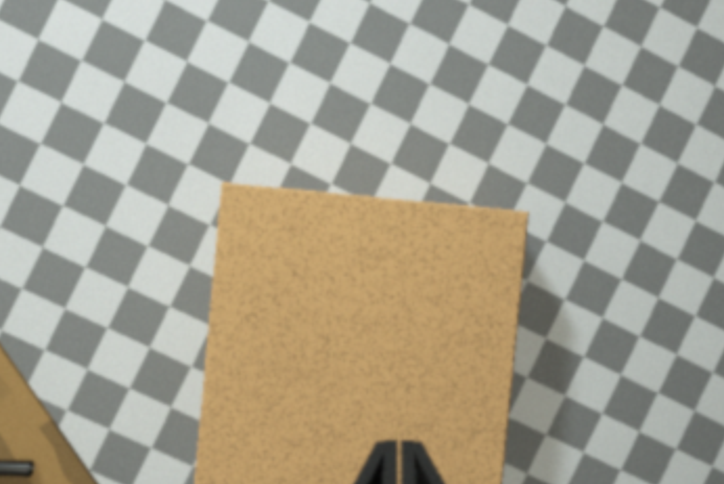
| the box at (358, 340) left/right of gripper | left |
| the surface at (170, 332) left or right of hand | left |
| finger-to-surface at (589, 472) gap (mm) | 175 |
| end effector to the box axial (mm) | 106 |
